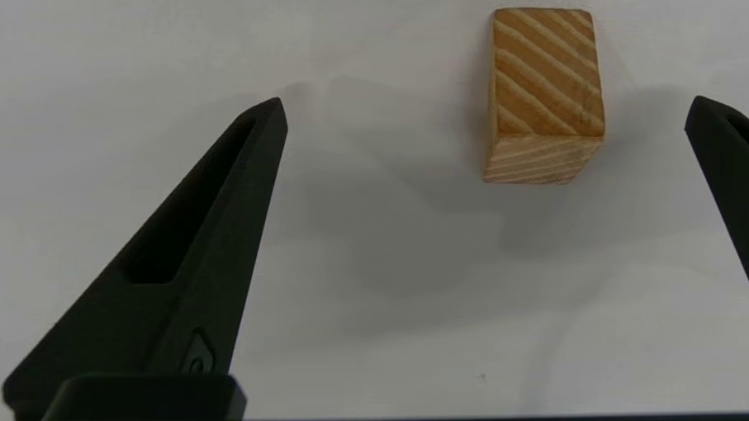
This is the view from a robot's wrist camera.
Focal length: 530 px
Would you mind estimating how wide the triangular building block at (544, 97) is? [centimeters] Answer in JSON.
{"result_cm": 2.6}
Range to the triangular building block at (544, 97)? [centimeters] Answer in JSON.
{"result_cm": 12.1}
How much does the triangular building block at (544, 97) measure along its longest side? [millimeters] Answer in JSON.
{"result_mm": 46}
